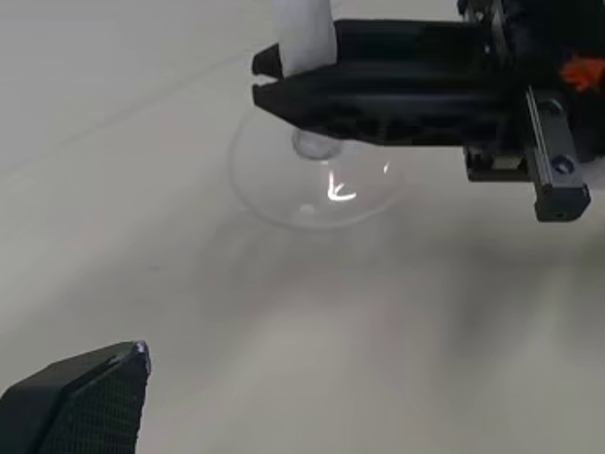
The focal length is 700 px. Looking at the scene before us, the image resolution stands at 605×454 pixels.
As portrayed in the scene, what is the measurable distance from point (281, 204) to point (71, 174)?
9.8 centimetres

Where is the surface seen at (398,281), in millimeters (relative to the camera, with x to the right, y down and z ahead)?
(38, 22, 274)

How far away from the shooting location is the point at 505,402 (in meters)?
0.223

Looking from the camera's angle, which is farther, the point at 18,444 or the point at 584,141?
the point at 584,141

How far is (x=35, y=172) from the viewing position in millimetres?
326

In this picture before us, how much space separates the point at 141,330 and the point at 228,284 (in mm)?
39

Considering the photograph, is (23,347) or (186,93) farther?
(186,93)

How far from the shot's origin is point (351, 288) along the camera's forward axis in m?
0.269

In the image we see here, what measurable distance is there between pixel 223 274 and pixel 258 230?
0.110ft

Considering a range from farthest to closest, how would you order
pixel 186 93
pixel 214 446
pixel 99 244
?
pixel 186 93, pixel 99 244, pixel 214 446

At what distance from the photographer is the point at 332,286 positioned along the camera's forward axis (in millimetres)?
269

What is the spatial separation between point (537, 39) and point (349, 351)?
116 millimetres

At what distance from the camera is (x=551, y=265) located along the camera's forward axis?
0.939ft

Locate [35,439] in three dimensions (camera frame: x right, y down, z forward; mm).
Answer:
(-27, 21, 68)

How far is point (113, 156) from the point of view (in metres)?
0.342

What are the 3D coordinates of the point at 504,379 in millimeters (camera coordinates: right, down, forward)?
(69, 52, 231)

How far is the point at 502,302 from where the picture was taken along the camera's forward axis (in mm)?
265

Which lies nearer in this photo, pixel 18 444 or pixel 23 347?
pixel 18 444

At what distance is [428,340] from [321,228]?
7.8 cm

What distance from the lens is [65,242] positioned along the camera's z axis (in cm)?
28.4

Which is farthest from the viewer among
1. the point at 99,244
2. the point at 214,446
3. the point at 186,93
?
the point at 186,93

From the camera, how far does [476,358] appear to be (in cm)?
23.9

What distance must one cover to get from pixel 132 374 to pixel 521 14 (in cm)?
16.1
